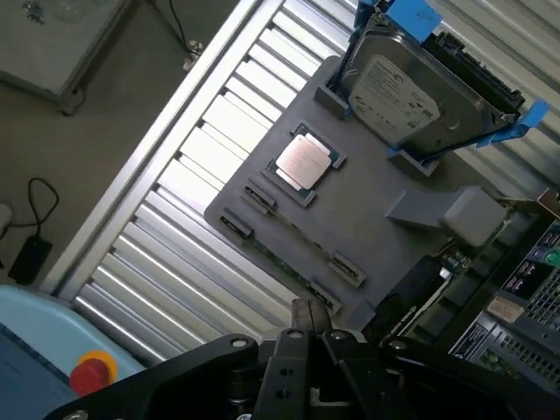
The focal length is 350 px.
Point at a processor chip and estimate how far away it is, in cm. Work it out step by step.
Location: (304, 161)
Edges: (287, 181), (319, 142)
Size in pixels = sqrt((319 - 287)^2 + (181 - 142)^2) = 50 px
Actual size ≈ 4.8 cm
Depth = focal length * actual size / size in pixels = 350 * 4.8 / 50 = 33.6 cm
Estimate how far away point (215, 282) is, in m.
0.361
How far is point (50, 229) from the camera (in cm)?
122.3
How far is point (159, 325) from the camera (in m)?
0.365
